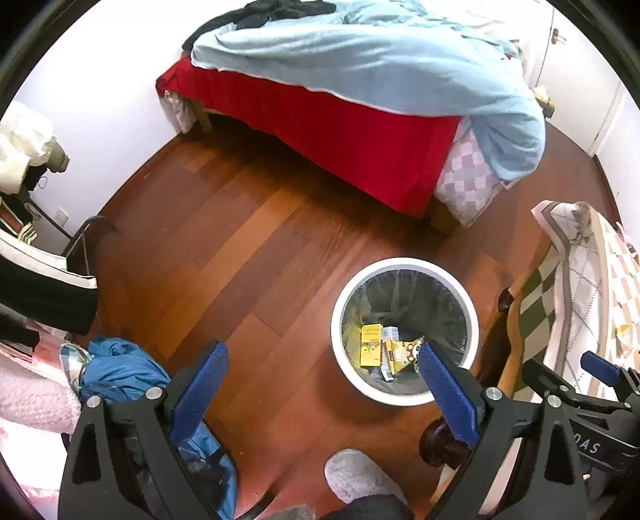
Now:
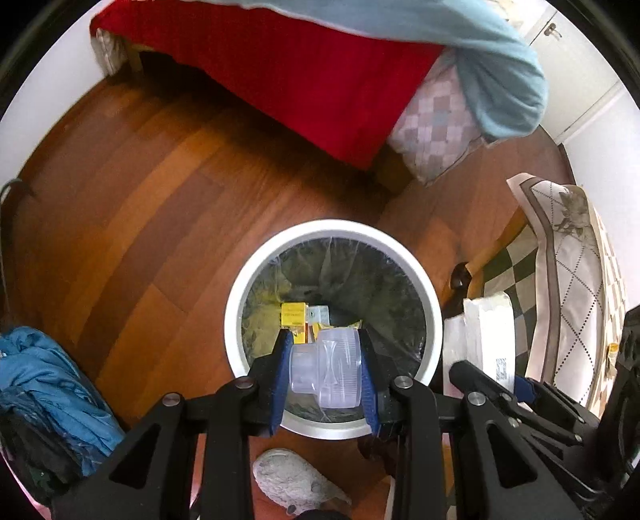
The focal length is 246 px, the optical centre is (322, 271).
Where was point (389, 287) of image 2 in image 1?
[440, 304]
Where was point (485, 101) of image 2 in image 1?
[497, 153]
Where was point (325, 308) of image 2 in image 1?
[395, 328]
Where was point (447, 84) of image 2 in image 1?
[468, 145]
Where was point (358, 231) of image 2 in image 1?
[418, 264]
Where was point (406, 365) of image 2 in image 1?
[455, 358]
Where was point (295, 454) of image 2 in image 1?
[364, 454]
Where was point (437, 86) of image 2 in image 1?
[462, 147]
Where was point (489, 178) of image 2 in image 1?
[527, 208]
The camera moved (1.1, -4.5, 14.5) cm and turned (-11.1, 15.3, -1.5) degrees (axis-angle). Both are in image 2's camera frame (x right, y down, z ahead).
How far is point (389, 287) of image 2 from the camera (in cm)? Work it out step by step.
Same point in image 1: (440, 304)
Lens distortion: too large to triangulate
Depth by eye ≈ 33.6 cm
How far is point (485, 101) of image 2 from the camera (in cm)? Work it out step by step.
Same point in image 1: (497, 153)
Lens distortion: too large to triangulate
Depth by eye ≈ 23.8 cm
